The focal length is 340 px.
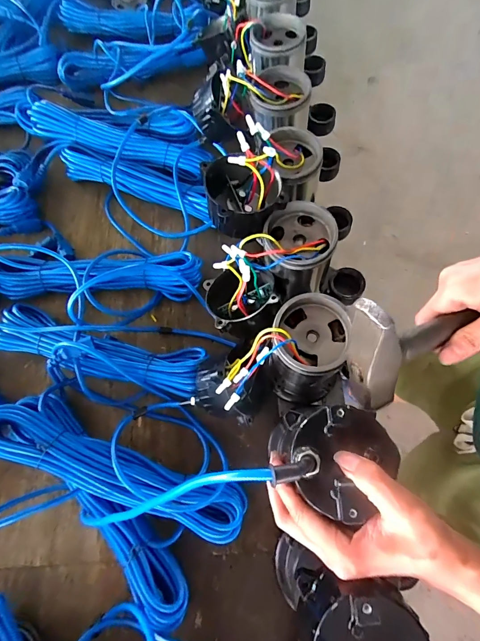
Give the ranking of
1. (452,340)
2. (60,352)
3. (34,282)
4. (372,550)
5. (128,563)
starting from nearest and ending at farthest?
(372,550)
(452,340)
(128,563)
(60,352)
(34,282)

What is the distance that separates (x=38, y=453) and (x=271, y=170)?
0.448 metres

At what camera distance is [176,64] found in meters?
0.767

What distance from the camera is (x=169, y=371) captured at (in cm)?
49.2

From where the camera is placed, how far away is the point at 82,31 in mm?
840

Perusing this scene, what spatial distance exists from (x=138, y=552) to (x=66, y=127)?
72.0 cm

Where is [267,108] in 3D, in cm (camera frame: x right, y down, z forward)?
(4.1, -30.9, 49.2)

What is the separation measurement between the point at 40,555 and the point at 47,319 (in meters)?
0.337

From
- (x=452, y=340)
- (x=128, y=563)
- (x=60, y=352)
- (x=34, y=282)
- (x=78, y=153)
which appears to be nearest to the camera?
(x=452, y=340)

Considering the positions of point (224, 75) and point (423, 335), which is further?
point (224, 75)

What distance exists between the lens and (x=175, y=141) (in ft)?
2.239

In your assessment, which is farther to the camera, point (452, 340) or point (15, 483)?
point (15, 483)

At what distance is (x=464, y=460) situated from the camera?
18.58 inches

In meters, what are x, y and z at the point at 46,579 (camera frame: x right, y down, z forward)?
(-0.258, 0.345, 0.466)

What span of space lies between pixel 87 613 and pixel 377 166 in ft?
7.059

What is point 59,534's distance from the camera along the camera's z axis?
489 mm

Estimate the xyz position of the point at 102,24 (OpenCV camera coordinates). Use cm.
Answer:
(-33.1, -71.4, 82.8)

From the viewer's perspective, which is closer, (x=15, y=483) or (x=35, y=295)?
(x=15, y=483)

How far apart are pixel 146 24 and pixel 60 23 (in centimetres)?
21.7

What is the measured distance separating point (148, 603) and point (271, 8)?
2.996 feet

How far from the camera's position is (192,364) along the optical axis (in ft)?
1.617

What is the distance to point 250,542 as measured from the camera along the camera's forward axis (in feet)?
1.539

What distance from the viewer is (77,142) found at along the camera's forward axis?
658 mm
